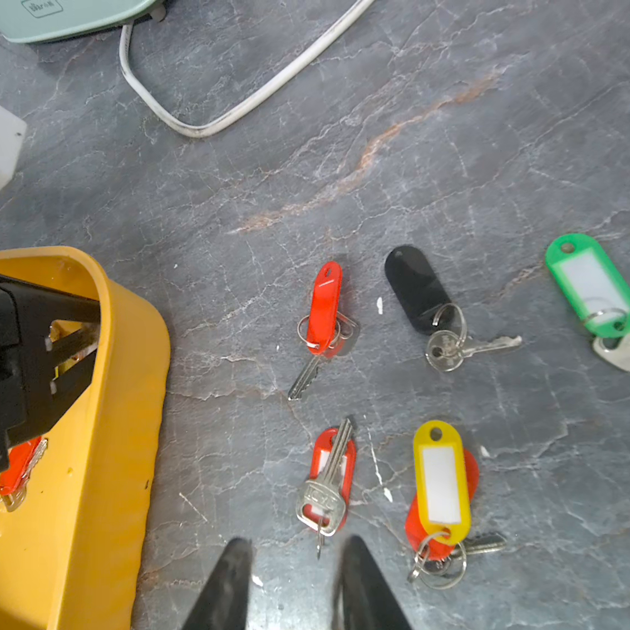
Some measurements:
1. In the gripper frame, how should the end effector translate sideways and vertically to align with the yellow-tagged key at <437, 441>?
right 6.5 centimetres, down 3.3 centimetres
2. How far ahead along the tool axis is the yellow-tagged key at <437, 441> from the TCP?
7.3 centimetres
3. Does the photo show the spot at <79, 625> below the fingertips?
yes
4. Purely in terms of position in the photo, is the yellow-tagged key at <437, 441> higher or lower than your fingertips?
higher
